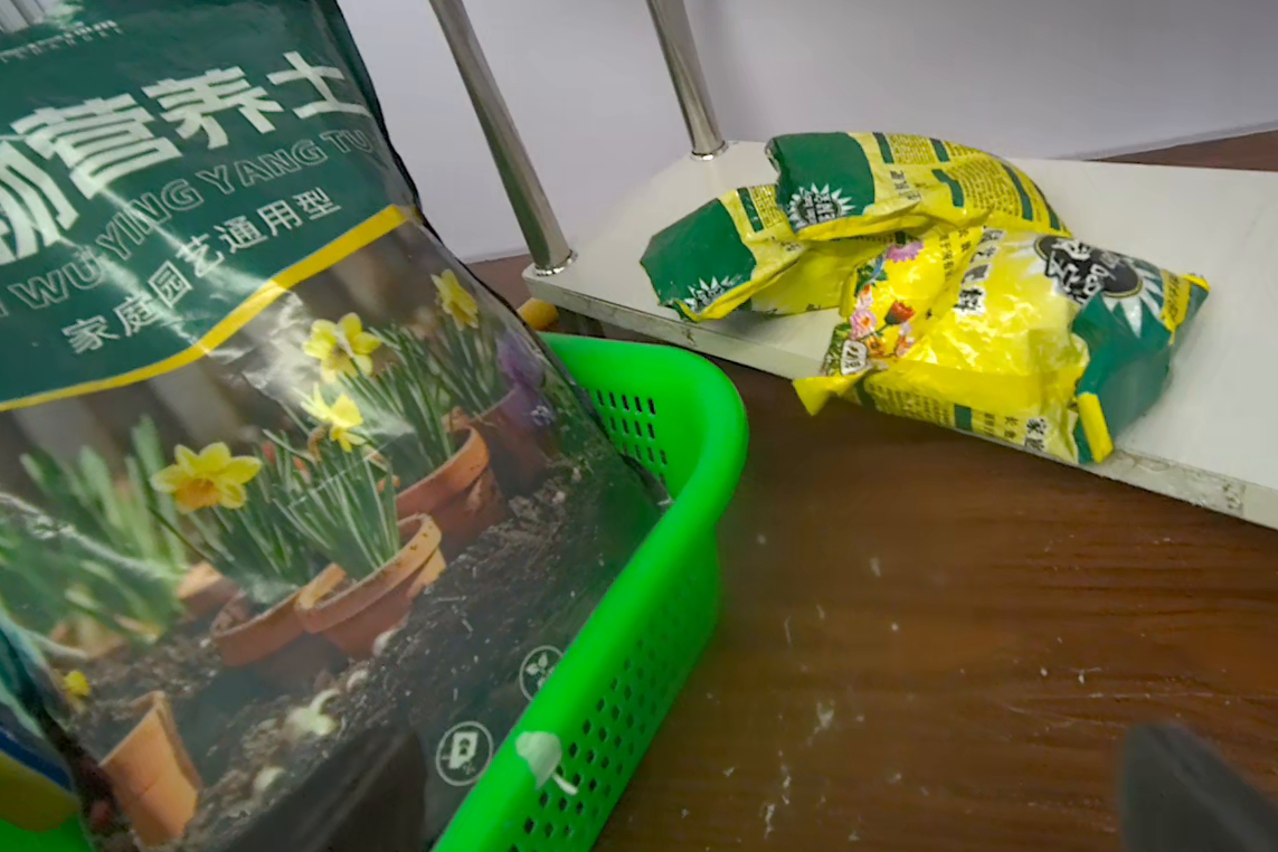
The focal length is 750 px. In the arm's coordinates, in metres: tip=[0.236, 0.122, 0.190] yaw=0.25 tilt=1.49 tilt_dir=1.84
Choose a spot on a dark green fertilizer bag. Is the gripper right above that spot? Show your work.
Dark green fertilizer bag: at (153, 319)
Where the gripper would land: below the picture
Gap right in the picture ≈ -0.185 m
Gap up in the picture ≈ 0.152 m
Picture right, in the arm's axes = (cos(yaw), sin(yaw)) = (cos(0.25), sin(0.25)) = (0.969, 0.247)
Picture up, in the arm's axes = (-sin(yaw), cos(yaw)) = (-0.247, 0.969)
Move = gap right * picture right + gap up * picture up = -0.185 * (0.969, 0.247) + 0.152 * (-0.247, 0.969) = (-0.217, 0.102) m
New position = tip + move = (0.236, 0.122) + (-0.217, 0.102) = (0.019, 0.224) m
Distance to move = sqrt((-0.217)^2 + 0.102^2) = 0.240 m
Lined up (within 0.02 m)? 0.240 >= 0.02, so no
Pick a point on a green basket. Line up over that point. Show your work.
Green basket: at (631, 596)
Where the gripper would land: below the picture
Gap right in the picture ≈ -0.057 m
Gap up in the picture ≈ 0.105 m
Picture right, in the arm's axes = (cos(yaw), sin(yaw)) = (cos(0.25), sin(0.25)) = (0.969, 0.247)
Picture up, in the arm's axes = (-sin(yaw), cos(yaw)) = (-0.247, 0.969)
Move = gap right * picture right + gap up * picture up = -0.057 * (0.969, 0.247) + 0.105 * (-0.247, 0.969) = (-0.081, 0.088) m
New position = tip + move = (0.236, 0.122) + (-0.081, 0.088) = (0.155, 0.210) m
Distance to move = sqrt((-0.081)^2 + 0.088^2) = 0.120 m
Lined up to begin with (within 0.02 m)? 0.120 >= 0.02, so no
